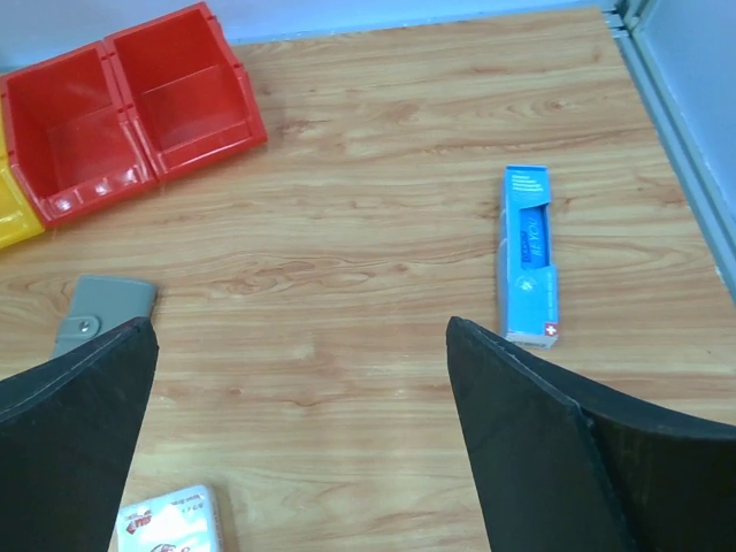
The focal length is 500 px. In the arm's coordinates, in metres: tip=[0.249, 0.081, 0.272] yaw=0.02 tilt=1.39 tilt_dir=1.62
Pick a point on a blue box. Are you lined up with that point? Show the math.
Blue box: at (527, 254)
Going straight down, the gripper lands at: (340, 463)
Offset right in the image ≈ 0.162 m
Offset up in the image ≈ 0.157 m
Image right, in the arm's axes = (cos(yaw), sin(yaw)) = (cos(0.02), sin(0.02)) = (1.000, 0.020)
Image up, in the arm's axes = (-sin(yaw), cos(yaw)) = (-0.020, 1.000)
Move = offset right · image right + offset up · image up = 0.162 · (1.000, 0.020) + 0.157 · (-0.020, 1.000) = (0.159, 0.160) m
Target = tip + move = (0.249, 0.081) + (0.159, 0.160) = (0.408, 0.241) m
Length of the move = √(0.159² + 0.160²) = 0.226 m
Lined up (within 0.02 m)? 0.226 ≥ 0.02, so no
